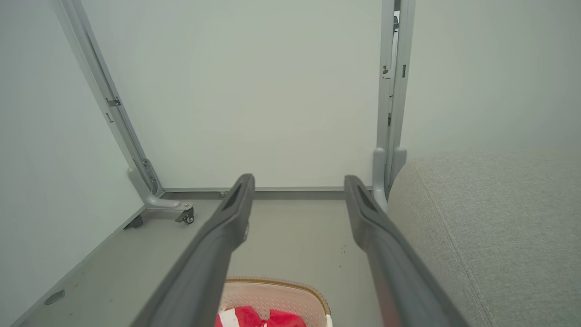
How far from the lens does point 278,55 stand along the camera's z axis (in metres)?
0.697

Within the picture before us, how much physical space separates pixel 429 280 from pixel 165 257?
915mm

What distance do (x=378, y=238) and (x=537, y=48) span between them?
0.876m

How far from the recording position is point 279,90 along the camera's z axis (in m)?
0.749

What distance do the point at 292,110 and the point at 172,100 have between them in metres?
0.451

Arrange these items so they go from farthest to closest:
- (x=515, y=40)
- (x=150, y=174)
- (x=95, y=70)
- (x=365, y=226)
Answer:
1. (x=150, y=174)
2. (x=95, y=70)
3. (x=515, y=40)
4. (x=365, y=226)

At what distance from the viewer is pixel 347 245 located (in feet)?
2.347

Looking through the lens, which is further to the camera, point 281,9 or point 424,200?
point 281,9

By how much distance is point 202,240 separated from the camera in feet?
0.246

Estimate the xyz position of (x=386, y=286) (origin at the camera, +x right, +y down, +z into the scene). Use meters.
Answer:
(0.028, 0.036, 0.065)

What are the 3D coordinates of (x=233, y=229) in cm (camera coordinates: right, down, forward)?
(-2.1, 2.5, 8.5)

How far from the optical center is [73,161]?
0.674 meters

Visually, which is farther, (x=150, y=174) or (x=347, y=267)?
(x=150, y=174)

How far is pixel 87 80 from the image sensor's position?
708mm

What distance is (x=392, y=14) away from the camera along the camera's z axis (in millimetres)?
604

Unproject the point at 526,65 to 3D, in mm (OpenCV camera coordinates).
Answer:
(657, -272, 593)

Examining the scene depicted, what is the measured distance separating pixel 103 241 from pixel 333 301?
0.785 meters

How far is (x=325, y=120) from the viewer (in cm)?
77.0

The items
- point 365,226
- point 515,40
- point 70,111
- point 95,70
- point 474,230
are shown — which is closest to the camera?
point 365,226

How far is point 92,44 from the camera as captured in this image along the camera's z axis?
75.7cm

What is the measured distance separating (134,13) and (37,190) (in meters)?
0.602

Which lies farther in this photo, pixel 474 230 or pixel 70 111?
pixel 70 111

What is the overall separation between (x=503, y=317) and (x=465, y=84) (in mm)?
651
